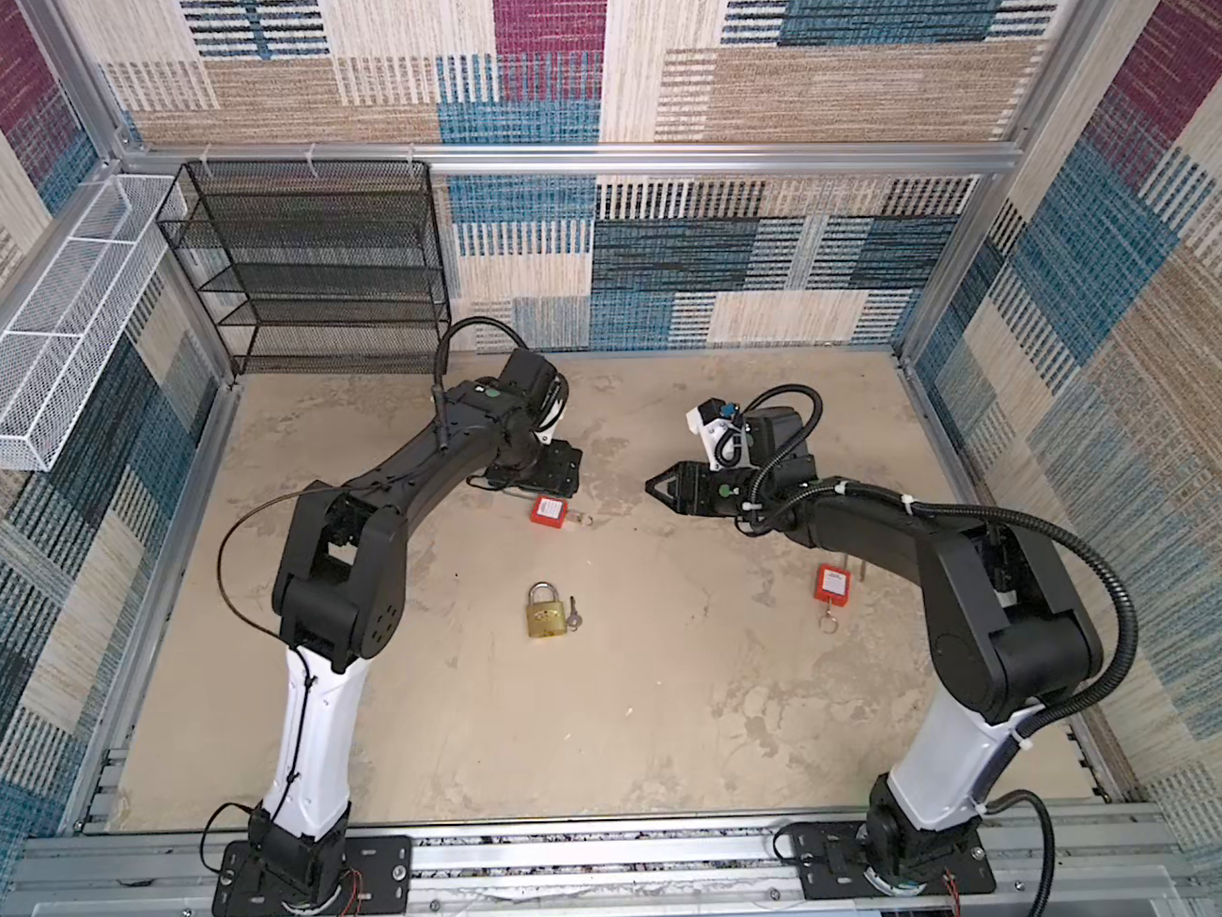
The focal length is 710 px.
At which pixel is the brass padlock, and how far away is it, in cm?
(545, 619), 91.4 cm
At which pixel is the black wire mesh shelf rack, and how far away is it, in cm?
(301, 266), 112.7 cm
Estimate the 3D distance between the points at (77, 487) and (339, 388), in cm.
42.1
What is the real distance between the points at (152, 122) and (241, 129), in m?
0.114
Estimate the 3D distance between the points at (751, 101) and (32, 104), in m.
0.874
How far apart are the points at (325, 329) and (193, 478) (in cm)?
32.0
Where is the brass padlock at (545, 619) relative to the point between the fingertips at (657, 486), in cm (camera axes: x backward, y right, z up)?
4.9, -15.1, -16.7
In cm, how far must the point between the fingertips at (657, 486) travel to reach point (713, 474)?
10.7
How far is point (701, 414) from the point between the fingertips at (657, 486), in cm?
11.9
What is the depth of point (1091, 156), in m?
0.867
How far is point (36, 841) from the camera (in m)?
0.778
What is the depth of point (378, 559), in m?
0.548
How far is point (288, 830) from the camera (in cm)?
63.3
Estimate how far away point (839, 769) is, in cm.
81.5
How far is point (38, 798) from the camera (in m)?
0.785
